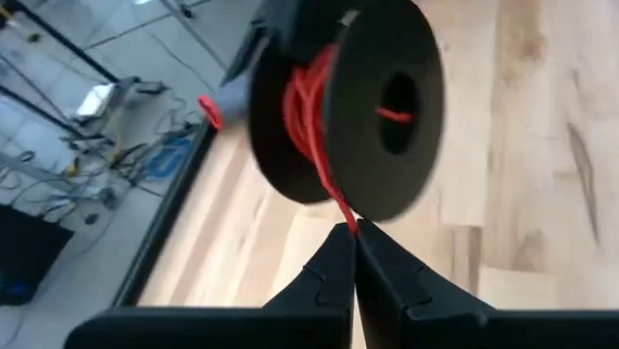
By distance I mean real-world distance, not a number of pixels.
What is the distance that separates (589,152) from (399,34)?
23.5 centimetres

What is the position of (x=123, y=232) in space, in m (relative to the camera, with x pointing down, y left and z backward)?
(0.320, 1.032, -1.985)

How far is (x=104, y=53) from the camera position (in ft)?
12.597

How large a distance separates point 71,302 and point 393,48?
229.8 cm

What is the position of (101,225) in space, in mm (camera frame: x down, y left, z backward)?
(305, 1237, -2132)

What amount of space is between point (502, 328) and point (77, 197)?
2889mm

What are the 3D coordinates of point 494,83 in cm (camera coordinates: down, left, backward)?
(-8.6, -17.5, -32.3)

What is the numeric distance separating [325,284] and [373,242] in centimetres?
2.5

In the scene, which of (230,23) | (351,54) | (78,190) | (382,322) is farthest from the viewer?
(230,23)

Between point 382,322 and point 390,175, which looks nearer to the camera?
point 382,322

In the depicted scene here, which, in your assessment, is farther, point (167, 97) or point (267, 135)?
point (167, 97)

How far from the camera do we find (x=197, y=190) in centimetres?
47.2

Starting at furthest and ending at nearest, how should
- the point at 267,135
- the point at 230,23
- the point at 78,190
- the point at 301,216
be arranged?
the point at 230,23, the point at 78,190, the point at 301,216, the point at 267,135

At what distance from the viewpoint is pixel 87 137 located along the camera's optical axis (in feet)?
8.541

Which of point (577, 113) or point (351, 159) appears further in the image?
point (577, 113)

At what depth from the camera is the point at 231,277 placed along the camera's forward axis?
14.35 inches

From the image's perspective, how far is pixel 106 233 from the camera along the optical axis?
2.061 metres

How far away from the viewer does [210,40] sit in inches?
108.22

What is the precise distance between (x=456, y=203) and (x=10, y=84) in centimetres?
316.7

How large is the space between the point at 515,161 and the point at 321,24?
235 mm

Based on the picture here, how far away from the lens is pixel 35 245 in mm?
2093

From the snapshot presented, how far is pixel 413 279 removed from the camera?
0.066 m

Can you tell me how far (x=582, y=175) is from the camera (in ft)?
0.805
